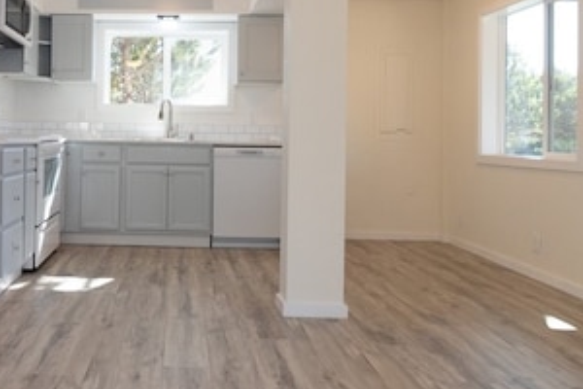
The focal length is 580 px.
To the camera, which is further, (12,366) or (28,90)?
(28,90)

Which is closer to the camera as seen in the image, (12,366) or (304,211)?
(12,366)

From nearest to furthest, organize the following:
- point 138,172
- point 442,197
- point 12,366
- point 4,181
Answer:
point 12,366 < point 4,181 < point 138,172 < point 442,197

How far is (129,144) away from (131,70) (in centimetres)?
112

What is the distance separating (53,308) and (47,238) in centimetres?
122

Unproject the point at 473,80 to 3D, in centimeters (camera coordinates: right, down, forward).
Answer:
(146, -98, 527)

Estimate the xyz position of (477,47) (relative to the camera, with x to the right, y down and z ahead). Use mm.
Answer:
(1482, -1240, 5192)

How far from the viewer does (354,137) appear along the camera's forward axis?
5661 mm

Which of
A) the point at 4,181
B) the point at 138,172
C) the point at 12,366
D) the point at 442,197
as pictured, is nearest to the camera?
the point at 12,366

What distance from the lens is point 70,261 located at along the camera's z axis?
4.22 metres

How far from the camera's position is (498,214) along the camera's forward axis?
16.6 feet

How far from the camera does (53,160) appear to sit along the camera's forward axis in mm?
4299

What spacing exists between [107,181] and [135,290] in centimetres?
158

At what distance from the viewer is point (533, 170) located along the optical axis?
4599mm

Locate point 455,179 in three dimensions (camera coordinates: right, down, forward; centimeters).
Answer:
(139, -16, 567)

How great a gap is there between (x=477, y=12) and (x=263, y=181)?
227cm

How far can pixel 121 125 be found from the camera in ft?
18.2

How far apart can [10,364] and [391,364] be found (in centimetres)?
160

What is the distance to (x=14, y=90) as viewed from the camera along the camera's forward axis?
519 centimetres

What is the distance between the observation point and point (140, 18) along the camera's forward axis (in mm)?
5422

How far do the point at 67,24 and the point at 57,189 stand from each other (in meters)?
1.66

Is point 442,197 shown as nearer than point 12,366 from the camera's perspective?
No

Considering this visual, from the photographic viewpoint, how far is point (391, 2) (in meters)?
5.61
